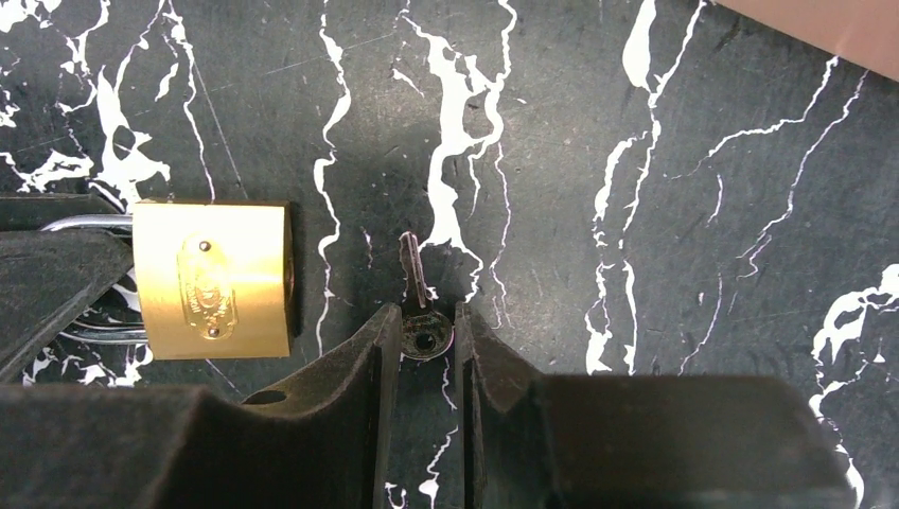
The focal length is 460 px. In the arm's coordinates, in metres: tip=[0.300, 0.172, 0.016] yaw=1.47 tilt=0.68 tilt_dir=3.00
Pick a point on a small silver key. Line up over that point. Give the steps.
Small silver key: at (425, 323)
Where the gripper would land: (426, 309)
Offset right in the image ≈ 0.000 m
Offset up in the image ≈ -0.005 m
Image right, in the arm's axes = (cos(yaw), sin(yaw)) = (cos(1.47), sin(1.47)) = (0.101, 0.995)
Image up, in the arm's axes = (-sin(yaw), cos(yaw)) = (-0.995, 0.101)
Move = offset right × image right + offset up × image up = 0.000 × (0.101, 0.995) + (-0.005) × (-0.995, 0.101) = (0.005, -0.001) m
Goal = tip + move = (0.300, 0.172) + (0.005, -0.001) = (0.305, 0.171) m
Distance to move = √(0.005² + (-0.001)²) = 0.005 m
Lined up to begin with (within 0.02 m)? 0.005 < 0.02, so yes
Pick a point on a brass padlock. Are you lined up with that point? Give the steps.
Brass padlock: at (213, 249)
Where the gripper would land: (426, 309)
Offset right in the image ≈ -0.059 m
Offset up in the image ≈ 0.024 m
Image right, in the arm's axes = (cos(yaw), sin(yaw)) = (cos(1.47), sin(1.47)) = (0.101, 0.995)
Image up, in the arm's axes = (-sin(yaw), cos(yaw)) = (-0.995, 0.101)
Move = offset right × image right + offset up × image up = -0.059 × (0.101, 0.995) + 0.024 × (-0.995, 0.101) = (-0.030, -0.056) m
Goal = tip + move = (0.300, 0.172) + (-0.030, -0.056) = (0.270, 0.116) m
Distance to move = √((-0.030)² + (-0.056)²) = 0.064 m
Lined up (within 0.02 m)? 0.064 ≥ 0.02, so no
